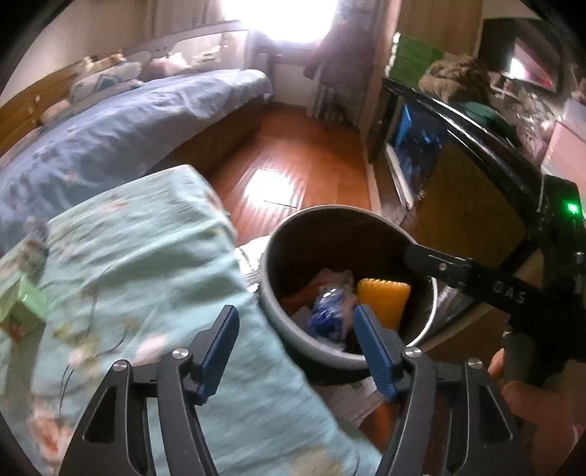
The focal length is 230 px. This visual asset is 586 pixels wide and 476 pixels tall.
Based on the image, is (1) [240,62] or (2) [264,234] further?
(1) [240,62]

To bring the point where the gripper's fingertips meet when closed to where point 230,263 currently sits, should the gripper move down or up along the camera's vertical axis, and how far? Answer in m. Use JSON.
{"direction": "up", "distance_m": 0.025}

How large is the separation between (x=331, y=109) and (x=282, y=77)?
64.5 centimetres

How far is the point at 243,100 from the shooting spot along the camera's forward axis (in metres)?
1.055

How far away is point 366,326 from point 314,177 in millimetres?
1201

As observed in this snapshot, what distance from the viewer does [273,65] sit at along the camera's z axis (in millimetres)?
1721

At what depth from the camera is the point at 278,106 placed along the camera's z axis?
6.991 feet

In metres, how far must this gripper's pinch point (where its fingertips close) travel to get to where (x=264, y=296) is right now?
0.062

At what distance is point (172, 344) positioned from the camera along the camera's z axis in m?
0.132

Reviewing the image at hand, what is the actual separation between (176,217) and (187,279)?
79 mm

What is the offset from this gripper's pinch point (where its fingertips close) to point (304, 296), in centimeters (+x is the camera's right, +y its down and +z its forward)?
(1.0, 2.3, 16.0)

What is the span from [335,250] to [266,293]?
0.153m

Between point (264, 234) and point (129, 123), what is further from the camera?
point (264, 234)

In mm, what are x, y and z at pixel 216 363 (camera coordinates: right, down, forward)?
(-33, 46, 80)

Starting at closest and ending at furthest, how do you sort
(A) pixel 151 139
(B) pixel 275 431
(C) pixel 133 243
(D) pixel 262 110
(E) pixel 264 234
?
1. (B) pixel 275 431
2. (C) pixel 133 243
3. (A) pixel 151 139
4. (E) pixel 264 234
5. (D) pixel 262 110

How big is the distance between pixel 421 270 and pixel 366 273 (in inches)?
7.25

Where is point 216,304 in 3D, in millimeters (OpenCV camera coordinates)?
(-61, 40, 160)

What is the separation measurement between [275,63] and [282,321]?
8.335 feet

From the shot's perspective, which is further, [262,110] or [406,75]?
[262,110]

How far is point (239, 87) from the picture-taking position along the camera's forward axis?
37.63 inches

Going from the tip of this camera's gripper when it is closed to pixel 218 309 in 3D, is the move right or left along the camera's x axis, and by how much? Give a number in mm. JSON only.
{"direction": "left", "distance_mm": 58}

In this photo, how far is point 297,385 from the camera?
131mm

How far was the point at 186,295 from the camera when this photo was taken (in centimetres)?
16.0

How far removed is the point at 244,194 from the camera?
1033mm

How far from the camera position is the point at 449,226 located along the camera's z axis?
38.5 cm

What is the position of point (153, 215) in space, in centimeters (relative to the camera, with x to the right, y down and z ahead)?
(-15.7, -3.9, 21.0)

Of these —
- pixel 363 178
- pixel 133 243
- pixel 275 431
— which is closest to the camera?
pixel 275 431
